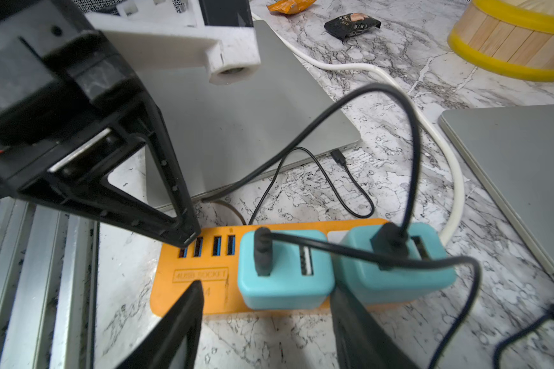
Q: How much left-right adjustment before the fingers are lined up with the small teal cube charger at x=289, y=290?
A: 0.8 cm right.
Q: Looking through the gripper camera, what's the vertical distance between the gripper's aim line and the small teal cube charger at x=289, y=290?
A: 0.9 cm up.
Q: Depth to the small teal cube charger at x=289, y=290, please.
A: Roughly 8.7 cm.
